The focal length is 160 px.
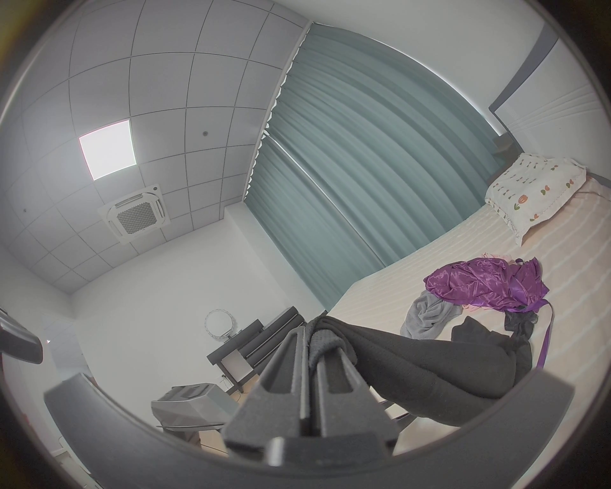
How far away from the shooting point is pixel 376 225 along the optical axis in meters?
1.725

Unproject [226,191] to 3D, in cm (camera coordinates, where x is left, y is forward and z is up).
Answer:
(147.2, 284.1, 100.0)

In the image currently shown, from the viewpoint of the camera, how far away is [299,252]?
9.318ft

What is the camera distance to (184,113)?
1235 mm

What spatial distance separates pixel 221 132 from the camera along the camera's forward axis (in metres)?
1.769

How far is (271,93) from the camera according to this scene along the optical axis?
171.0 centimetres

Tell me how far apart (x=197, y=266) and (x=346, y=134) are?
3162 millimetres

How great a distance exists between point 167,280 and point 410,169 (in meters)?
3.840

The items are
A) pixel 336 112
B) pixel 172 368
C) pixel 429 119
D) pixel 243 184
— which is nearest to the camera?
pixel 429 119

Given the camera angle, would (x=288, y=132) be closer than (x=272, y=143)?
Yes

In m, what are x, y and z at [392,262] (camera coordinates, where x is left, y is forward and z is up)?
(-1.014, 1.765, -0.208)

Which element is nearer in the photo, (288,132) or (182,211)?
(288,132)

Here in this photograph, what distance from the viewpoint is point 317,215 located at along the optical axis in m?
2.237

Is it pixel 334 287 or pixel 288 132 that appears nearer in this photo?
pixel 288 132

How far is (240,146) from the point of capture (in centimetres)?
219.1

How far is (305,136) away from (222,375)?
3.713 metres

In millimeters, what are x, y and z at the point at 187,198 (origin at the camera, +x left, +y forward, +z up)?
(1915, 2286, 749)

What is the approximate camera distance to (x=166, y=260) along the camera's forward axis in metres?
2.528

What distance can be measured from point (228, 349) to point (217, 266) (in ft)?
4.913

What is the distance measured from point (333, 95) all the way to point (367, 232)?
61.38 inches

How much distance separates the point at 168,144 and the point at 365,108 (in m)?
2.181

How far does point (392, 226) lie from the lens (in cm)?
160.8

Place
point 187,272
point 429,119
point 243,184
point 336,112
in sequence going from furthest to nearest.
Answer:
point 243,184, point 187,272, point 336,112, point 429,119
